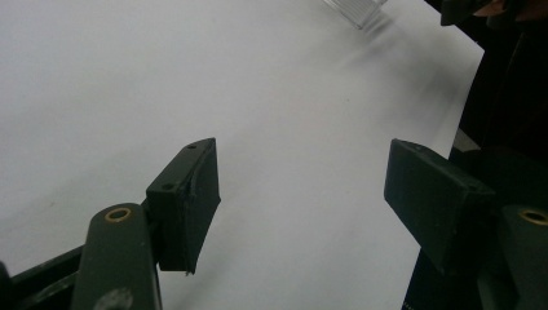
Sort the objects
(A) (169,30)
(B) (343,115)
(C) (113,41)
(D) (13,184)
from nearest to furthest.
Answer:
(D) (13,184)
(C) (113,41)
(A) (169,30)
(B) (343,115)

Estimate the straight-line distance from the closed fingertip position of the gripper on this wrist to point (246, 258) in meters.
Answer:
0.076

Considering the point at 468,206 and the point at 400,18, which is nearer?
the point at 468,206

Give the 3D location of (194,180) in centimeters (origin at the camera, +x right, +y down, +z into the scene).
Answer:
(-2.3, 0.7, 8.0)

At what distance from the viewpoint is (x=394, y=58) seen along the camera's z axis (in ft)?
1.115

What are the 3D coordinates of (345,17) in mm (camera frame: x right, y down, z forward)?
(88, -169, 343)

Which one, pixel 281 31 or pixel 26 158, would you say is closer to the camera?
pixel 26 158

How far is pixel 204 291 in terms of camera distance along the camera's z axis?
141 millimetres

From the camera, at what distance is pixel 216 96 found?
206 mm

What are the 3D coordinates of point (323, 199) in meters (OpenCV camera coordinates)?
(0.035, 0.031, 0.197)

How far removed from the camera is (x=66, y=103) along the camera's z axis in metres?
0.160

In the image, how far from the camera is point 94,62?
0.180 metres

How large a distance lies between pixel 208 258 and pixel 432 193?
0.373 feet

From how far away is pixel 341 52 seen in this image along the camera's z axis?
30.1cm

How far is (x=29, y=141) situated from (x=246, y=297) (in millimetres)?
139

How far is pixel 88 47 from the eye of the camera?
7.24 inches

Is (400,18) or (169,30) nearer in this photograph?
(169,30)

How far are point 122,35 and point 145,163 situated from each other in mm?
104

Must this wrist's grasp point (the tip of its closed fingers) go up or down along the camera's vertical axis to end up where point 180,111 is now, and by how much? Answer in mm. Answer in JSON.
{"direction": "up", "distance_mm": 31}

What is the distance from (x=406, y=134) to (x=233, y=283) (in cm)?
21.4

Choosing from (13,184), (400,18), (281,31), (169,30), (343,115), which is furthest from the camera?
(400,18)

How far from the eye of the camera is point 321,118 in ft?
0.777

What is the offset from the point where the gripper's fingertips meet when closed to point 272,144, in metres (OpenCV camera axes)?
(-0.011, -0.010, 0.092)

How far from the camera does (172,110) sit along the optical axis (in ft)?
0.607

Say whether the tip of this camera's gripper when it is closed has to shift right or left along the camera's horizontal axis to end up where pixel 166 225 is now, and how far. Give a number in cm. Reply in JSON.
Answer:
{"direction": "left", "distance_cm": 3.7}

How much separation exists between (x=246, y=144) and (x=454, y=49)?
1.328 ft

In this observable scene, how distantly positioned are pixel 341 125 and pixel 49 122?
0.202 m
